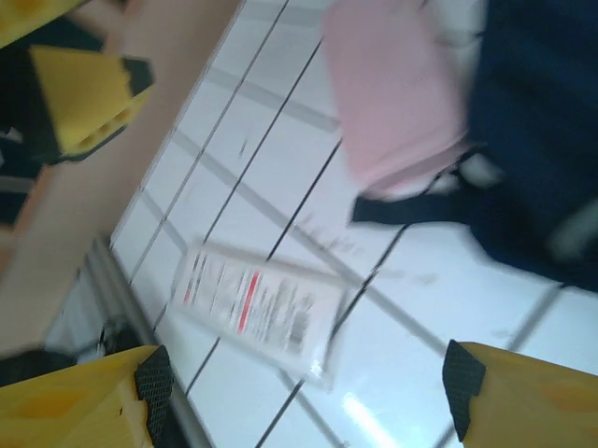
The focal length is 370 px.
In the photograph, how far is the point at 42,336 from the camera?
0.632 meters

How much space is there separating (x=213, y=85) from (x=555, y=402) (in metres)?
0.519

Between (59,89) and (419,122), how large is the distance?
216 mm

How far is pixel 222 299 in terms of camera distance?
0.372 meters

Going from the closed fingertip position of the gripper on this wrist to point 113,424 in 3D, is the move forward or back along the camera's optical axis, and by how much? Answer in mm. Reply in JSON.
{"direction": "back", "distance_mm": 25}

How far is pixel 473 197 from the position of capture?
0.220m

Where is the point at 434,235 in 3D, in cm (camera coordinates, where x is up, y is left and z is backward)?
(-0.5, -9.4, -25.4)

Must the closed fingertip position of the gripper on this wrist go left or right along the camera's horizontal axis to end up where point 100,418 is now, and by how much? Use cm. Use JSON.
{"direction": "left", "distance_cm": 3.7}

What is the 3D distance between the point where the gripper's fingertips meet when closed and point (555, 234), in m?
0.146

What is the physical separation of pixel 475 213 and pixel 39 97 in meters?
0.244

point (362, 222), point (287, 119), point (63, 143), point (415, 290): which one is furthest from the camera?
point (287, 119)

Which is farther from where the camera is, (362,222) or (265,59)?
(265,59)

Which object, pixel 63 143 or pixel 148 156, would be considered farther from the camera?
pixel 148 156

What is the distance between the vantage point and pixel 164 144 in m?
0.548

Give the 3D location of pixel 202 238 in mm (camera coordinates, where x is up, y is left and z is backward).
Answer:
(-12, 111, -424)

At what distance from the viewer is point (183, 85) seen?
55.7cm

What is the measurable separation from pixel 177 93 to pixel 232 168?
220 mm

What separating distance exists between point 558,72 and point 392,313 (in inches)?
6.61

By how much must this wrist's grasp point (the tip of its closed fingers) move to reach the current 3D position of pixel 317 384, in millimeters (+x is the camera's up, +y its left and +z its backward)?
(-84, -12, -186)

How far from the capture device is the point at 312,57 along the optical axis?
1.283ft

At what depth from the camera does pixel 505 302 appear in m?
0.216

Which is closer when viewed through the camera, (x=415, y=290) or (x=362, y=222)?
(x=415, y=290)

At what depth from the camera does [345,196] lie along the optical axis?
12.25 inches

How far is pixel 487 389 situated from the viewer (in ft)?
0.238

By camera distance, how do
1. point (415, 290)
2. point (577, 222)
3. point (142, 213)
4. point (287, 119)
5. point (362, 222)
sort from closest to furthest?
point (577, 222) < point (415, 290) < point (362, 222) < point (287, 119) < point (142, 213)

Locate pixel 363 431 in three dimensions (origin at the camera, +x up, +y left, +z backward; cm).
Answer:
(-13.8, -4.4, -24.7)

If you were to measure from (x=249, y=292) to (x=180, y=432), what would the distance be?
152 mm
